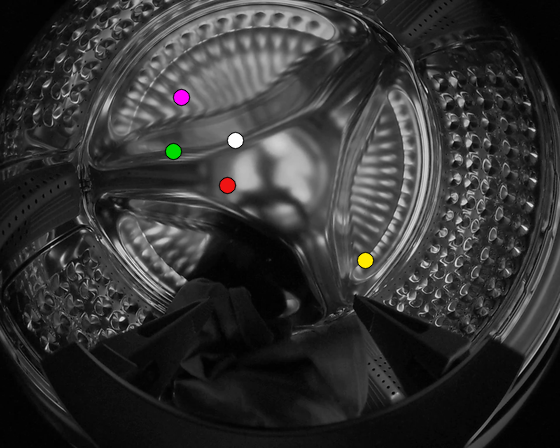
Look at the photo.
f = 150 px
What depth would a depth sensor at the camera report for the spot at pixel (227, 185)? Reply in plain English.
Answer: Its depth is about 0.124 m.
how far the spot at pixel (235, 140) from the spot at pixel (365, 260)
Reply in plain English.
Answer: Around 0.222 m, point to point.
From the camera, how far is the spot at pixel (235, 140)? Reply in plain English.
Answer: Its depth is about 0.110 m.
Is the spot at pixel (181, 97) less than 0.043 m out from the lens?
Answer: no
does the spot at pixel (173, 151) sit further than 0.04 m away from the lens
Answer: yes
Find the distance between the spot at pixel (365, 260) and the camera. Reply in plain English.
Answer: That's 0.202 m.
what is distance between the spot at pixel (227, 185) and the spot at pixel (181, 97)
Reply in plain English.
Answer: Best guess: 0.092 m.
